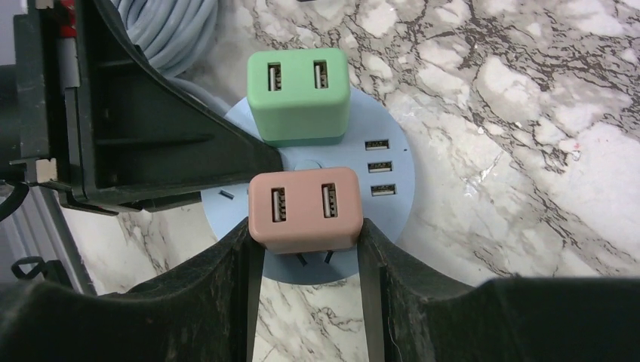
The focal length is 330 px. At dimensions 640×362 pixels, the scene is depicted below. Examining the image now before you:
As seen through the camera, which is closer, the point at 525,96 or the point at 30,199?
the point at 525,96

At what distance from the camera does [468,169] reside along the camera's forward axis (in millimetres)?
176

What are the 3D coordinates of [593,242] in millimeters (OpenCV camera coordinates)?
(125, 27, 148)

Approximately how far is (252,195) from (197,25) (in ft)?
0.64

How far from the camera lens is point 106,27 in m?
0.15

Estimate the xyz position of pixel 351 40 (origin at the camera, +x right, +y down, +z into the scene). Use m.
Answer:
(0.019, -0.094, 0.215)

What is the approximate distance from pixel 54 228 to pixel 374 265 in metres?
0.44

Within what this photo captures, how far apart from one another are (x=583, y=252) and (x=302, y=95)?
0.15 metres

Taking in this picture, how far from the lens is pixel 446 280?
77mm

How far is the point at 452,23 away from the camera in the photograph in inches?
7.31

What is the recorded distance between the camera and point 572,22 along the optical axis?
159 millimetres

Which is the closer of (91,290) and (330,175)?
(330,175)

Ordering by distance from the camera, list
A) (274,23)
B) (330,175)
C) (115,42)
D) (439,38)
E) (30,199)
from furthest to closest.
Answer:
1. (30,199)
2. (274,23)
3. (439,38)
4. (115,42)
5. (330,175)

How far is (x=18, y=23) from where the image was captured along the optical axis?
5.44 inches

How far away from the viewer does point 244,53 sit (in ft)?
0.85

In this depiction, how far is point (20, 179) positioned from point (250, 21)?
18.6cm

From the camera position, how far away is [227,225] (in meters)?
0.17

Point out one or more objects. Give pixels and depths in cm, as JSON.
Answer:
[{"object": "round blue socket", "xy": [386, 197], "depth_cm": 16.7}, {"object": "green plug", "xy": [299, 94], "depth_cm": 12.5}, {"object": "marble table", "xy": [528, 151], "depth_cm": 16.3}, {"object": "pink plug", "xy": [304, 209], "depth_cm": 11.6}]
